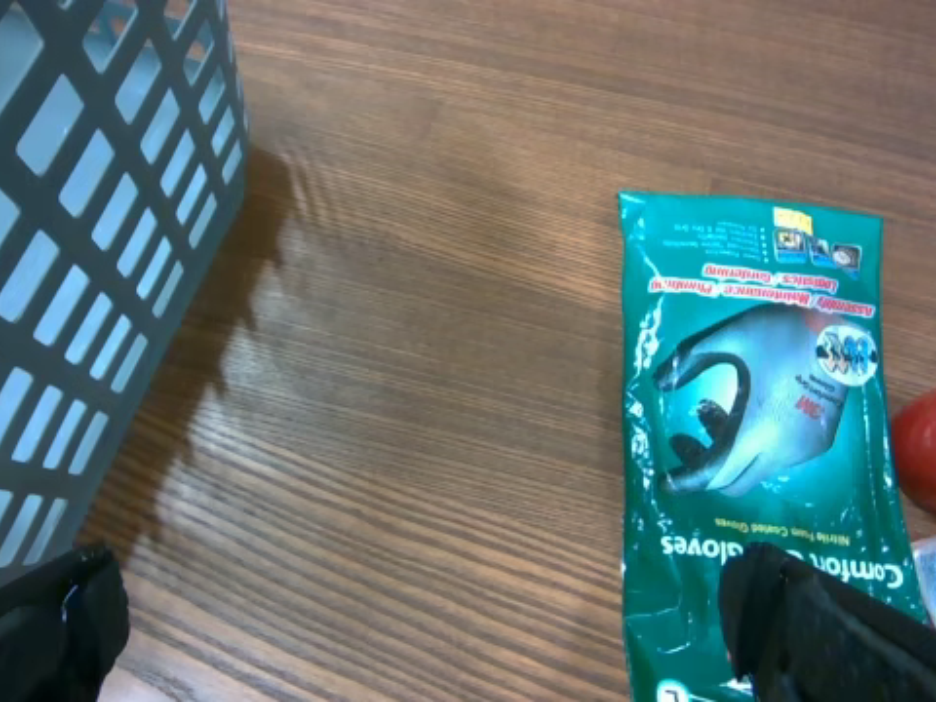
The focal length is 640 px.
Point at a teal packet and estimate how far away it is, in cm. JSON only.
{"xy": [757, 435], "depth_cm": 29.6}
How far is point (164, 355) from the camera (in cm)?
32.1
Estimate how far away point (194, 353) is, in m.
0.322
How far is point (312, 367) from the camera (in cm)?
32.1
